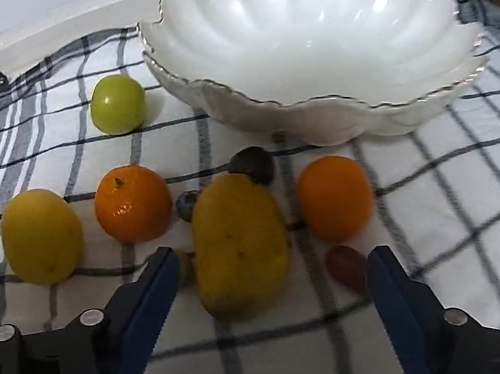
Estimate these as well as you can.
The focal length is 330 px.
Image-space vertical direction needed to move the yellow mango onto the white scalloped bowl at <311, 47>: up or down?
Up.
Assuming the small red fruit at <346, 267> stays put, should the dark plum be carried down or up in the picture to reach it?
Down.
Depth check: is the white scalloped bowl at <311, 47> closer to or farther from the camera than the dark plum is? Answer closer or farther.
Farther.
